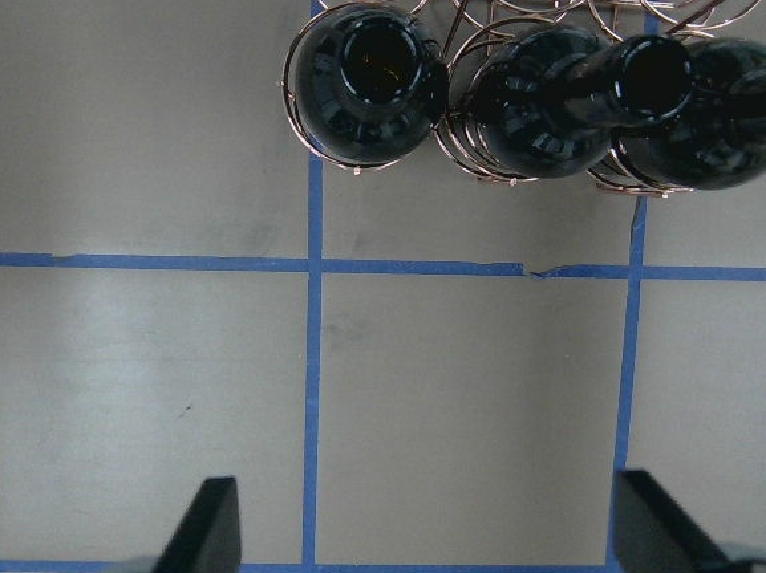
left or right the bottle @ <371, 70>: Left.
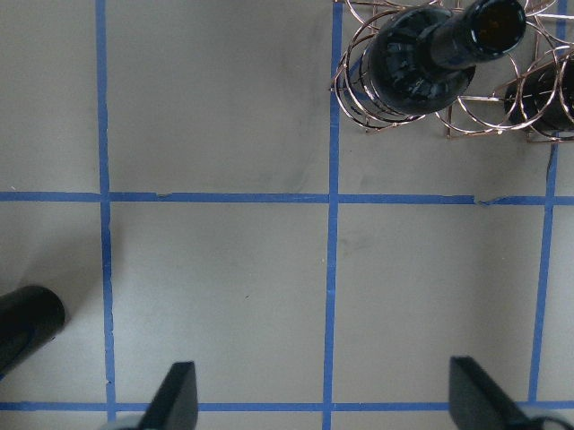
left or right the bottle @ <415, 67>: Right.
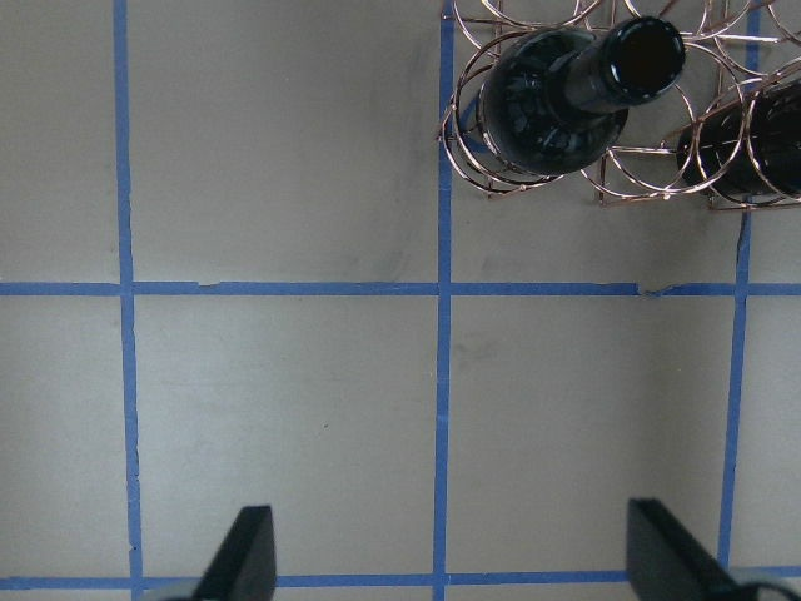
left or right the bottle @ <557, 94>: Right.
